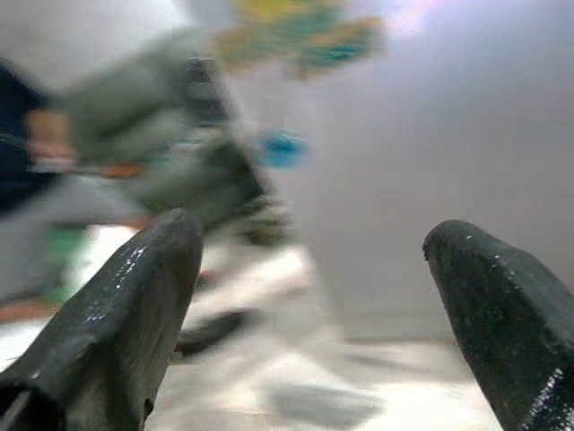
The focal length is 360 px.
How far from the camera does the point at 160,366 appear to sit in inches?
2.90

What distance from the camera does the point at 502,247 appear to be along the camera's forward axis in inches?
2.94

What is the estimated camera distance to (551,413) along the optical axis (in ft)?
0.200

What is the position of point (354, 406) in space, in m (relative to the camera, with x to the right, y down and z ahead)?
(0.160, 0.461, 0.861)

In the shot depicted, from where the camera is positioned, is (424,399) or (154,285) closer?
(154,285)

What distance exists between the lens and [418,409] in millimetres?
807

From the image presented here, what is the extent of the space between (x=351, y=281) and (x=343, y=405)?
29.5 centimetres

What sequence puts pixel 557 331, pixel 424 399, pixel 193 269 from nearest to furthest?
pixel 557 331 < pixel 193 269 < pixel 424 399

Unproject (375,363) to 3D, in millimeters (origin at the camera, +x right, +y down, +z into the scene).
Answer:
(219, 378, 907)

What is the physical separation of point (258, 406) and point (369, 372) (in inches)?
12.20

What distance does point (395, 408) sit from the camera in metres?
0.825

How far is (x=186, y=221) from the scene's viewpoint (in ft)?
0.297

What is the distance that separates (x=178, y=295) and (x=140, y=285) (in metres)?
0.016

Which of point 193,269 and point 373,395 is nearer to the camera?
point 193,269

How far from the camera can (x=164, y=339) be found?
0.242 feet

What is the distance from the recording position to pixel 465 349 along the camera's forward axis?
0.269 feet

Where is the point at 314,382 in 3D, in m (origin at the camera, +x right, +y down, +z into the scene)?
(0.070, 0.443, 0.945)

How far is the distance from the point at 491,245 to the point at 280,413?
38.92 inches

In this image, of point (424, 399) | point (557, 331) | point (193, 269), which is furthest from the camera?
point (424, 399)

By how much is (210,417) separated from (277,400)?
0.691ft

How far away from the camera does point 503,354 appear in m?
0.069

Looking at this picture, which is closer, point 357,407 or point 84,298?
point 84,298

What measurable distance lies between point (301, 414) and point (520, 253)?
0.960 m
